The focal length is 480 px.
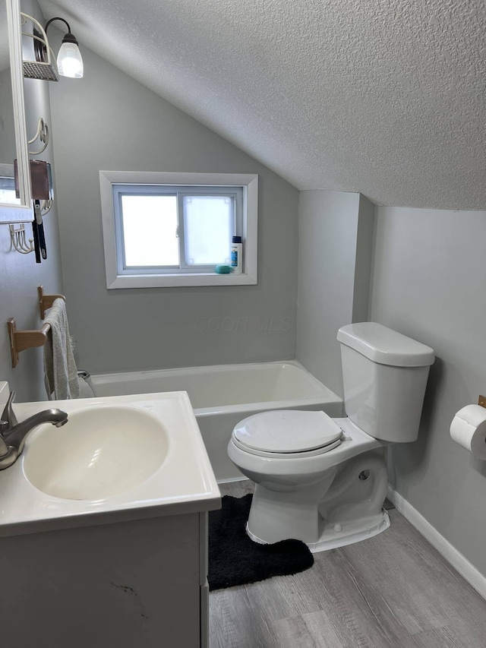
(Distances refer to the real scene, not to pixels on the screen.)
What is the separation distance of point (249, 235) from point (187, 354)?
0.86 metres

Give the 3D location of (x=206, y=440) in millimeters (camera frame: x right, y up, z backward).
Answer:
(-189, -596, -2449)

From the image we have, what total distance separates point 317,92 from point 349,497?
65.9 inches

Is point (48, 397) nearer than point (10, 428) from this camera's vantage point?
No

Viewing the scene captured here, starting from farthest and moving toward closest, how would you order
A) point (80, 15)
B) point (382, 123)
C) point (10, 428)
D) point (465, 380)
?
1. point (80, 15)
2. point (465, 380)
3. point (382, 123)
4. point (10, 428)

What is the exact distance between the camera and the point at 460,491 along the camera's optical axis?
1860 mm

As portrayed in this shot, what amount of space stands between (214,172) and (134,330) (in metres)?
1.09

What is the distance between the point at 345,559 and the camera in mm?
1963

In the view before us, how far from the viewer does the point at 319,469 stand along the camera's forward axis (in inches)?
75.4

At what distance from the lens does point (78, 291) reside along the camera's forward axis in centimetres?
285

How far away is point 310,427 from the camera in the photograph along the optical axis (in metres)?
2.05

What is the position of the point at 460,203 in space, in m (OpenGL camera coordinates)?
(0.78, 0.43, -1.72)

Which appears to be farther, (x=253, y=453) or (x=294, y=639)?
(x=253, y=453)

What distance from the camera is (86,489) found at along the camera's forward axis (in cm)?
119

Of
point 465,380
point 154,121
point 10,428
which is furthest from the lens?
point 154,121

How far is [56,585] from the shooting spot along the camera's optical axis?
0.91 metres

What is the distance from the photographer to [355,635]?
1.62m

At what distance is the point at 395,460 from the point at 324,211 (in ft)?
4.50

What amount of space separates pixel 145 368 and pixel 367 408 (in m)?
1.54

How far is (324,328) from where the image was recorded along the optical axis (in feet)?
9.12

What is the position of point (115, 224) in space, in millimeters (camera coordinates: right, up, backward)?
(-779, 609, -2924)

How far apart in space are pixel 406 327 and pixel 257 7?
4.69 ft
